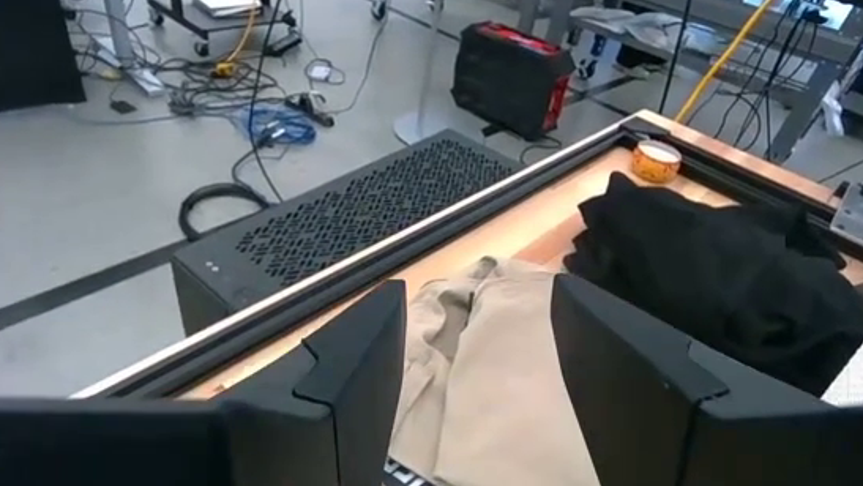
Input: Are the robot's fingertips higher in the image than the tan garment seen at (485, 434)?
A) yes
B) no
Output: A) yes
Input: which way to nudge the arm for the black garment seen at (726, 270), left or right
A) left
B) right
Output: B) right
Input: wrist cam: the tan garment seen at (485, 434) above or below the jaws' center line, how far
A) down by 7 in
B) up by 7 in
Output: A) down by 7 in
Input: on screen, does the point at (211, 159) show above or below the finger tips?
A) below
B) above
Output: B) above
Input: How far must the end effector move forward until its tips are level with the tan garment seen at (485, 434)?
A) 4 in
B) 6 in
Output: B) 6 in
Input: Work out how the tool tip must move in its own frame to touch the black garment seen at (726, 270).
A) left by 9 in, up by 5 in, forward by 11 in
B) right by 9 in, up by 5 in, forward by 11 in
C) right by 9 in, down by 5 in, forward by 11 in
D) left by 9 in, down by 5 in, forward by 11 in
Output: C) right by 9 in, down by 5 in, forward by 11 in
